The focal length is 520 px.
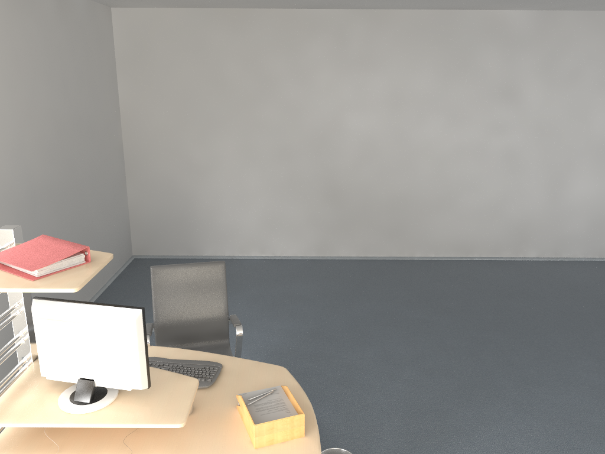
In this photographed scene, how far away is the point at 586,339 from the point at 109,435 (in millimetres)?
4161

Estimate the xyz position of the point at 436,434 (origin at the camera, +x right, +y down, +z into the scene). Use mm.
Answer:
(877, 1354, 3417)

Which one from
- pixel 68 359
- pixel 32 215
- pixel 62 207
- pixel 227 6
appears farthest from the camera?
pixel 227 6

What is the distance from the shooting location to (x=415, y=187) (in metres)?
6.50

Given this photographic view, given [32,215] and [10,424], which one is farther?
[32,215]

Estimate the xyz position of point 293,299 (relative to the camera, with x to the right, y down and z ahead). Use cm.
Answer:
(-9, 76, 550)

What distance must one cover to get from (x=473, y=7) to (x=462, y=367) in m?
3.89

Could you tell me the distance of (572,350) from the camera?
449 cm

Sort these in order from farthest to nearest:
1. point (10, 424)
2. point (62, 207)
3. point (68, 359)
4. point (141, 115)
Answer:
point (141, 115) > point (62, 207) > point (68, 359) > point (10, 424)

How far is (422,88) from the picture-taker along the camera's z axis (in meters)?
6.18

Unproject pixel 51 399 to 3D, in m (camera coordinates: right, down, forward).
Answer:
(-1.09, 0.75, 2.26)

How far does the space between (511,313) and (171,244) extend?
409 cm

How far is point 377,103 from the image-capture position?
20.4 feet

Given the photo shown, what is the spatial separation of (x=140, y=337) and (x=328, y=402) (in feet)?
6.41

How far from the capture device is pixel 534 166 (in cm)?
643

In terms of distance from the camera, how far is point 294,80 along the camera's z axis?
242 inches

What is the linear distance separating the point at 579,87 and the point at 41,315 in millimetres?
6230

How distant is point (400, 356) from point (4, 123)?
11.7 feet

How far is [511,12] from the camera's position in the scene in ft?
19.5

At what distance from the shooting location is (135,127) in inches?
248

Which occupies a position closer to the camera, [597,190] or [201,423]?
[201,423]

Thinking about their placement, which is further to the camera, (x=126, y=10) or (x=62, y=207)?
(x=126, y=10)

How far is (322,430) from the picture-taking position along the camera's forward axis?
3451mm
